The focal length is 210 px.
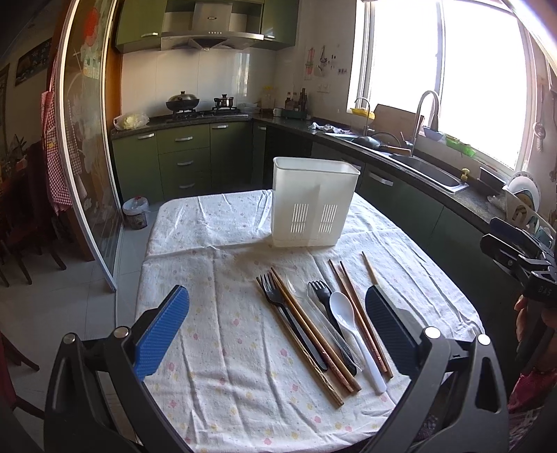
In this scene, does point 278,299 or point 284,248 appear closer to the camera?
point 278,299

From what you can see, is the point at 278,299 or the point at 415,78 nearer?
the point at 278,299

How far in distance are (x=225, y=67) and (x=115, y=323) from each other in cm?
247.5

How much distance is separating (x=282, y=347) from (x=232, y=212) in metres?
0.339

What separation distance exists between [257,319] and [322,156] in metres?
1.027

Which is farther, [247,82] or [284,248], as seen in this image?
[247,82]

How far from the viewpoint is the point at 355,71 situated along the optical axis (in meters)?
1.308

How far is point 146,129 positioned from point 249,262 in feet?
5.389

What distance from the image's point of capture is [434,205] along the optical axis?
0.613 meters

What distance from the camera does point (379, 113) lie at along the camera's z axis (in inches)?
48.66

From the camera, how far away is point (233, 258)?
371 millimetres

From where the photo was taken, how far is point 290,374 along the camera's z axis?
0.211 meters

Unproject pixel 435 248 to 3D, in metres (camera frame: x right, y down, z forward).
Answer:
(0.594, 0.075, 0.638)

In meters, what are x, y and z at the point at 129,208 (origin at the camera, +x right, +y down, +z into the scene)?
(-1.209, -0.161, 1.460)

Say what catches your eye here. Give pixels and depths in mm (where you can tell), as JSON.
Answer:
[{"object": "bright window", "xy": [480, 70]}, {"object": "steel range hood", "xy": [208, 29]}, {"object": "single pale chopstick", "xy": [369, 268], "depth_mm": 374}, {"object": "bench", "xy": [216, 352], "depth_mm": 225}]

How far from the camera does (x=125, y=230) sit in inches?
59.00

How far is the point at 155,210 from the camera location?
1777 millimetres

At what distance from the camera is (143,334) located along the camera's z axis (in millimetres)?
65
